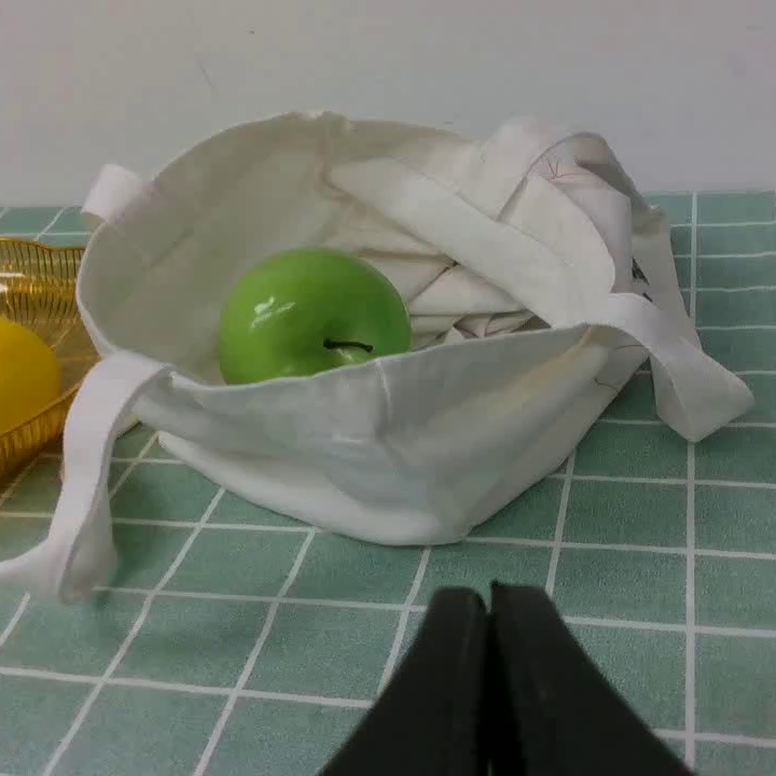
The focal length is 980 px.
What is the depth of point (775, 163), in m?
0.593
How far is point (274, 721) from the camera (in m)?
0.311
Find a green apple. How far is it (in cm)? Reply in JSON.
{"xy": [313, 319], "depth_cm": 38.7}
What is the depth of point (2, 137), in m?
0.675
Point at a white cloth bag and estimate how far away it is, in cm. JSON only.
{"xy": [385, 448], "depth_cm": 31.8}
